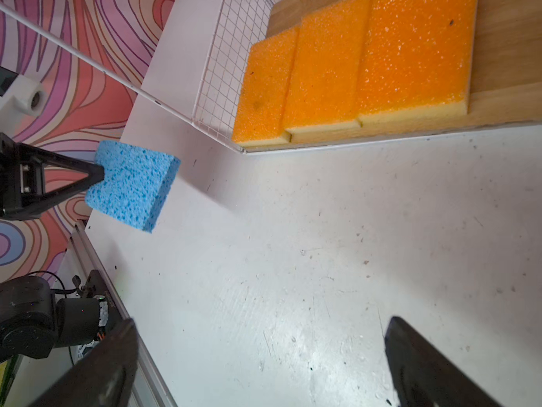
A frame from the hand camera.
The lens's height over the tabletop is 21.4 cm.
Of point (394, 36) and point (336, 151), point (394, 36) is higher.
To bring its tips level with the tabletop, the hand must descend 13.3 cm.
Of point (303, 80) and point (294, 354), point (303, 80) is higher.
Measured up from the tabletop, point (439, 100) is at 3.3 cm.
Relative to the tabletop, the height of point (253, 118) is 3.3 cm.
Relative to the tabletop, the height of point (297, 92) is 3.4 cm.
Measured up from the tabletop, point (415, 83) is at 3.4 cm.
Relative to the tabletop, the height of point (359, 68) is 3.4 cm.
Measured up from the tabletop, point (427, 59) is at 3.5 cm.
